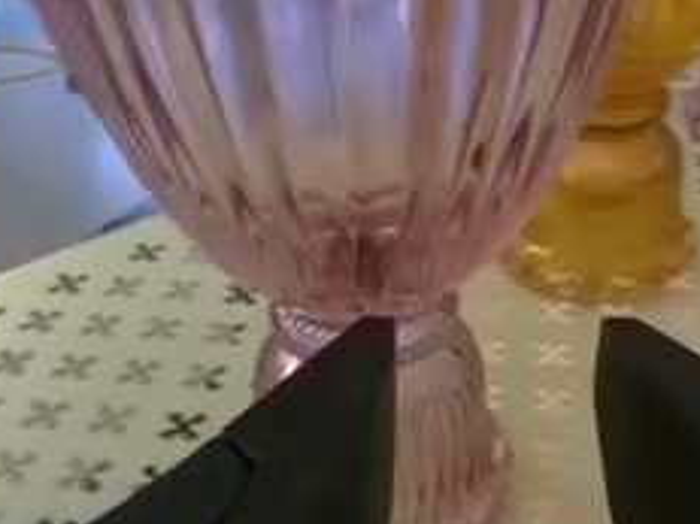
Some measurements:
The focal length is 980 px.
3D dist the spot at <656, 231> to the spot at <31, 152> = 235 cm
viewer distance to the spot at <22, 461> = 15 cm
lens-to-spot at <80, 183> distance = 221 cm
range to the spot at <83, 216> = 210 cm
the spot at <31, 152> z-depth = 236 cm
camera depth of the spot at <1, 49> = 293 cm
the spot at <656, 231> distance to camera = 17 cm
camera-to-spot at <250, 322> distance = 18 cm
